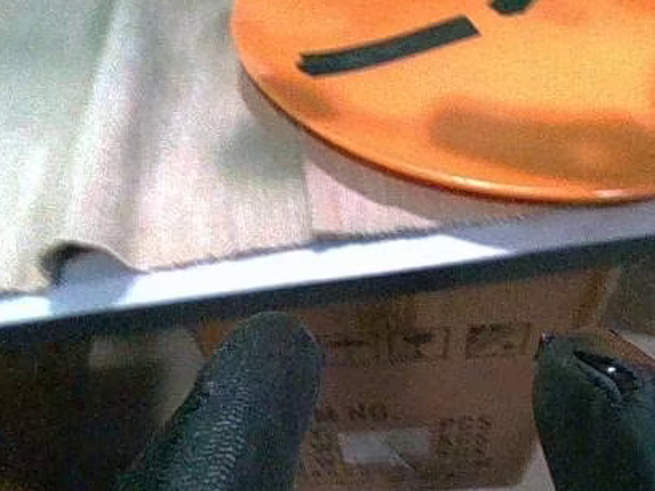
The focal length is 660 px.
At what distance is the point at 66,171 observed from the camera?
25.5 centimetres

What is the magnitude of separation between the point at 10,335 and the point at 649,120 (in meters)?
0.24

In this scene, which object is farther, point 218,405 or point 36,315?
point 36,315

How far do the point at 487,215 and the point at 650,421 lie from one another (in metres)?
0.16

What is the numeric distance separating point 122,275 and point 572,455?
183mm

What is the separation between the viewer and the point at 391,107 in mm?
255

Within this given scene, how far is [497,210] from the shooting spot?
22.1cm

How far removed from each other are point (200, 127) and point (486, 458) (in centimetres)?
62.9

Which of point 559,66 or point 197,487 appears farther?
point 559,66

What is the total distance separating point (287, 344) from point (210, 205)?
16.3 centimetres

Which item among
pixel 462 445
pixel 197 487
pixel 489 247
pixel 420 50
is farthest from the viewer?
pixel 462 445

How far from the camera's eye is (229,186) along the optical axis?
24.5cm

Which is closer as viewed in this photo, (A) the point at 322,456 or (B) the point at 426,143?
(B) the point at 426,143

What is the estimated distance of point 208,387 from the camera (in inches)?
2.90

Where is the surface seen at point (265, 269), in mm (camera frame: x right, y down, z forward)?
(-21, 9, 224)

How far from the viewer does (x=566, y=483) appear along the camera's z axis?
0.268 feet

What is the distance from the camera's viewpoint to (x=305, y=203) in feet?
0.77

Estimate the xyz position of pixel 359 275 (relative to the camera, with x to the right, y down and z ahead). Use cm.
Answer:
(1.1, 1.1, 21.7)

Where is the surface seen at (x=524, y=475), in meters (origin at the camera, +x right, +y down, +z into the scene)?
(0.259, 0.304, 0.817)

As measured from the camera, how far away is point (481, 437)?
0.70 metres

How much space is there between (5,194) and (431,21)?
18.6cm

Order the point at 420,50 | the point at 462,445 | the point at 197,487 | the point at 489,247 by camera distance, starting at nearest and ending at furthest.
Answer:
1. the point at 197,487
2. the point at 489,247
3. the point at 420,50
4. the point at 462,445

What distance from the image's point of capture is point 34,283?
23.0 centimetres
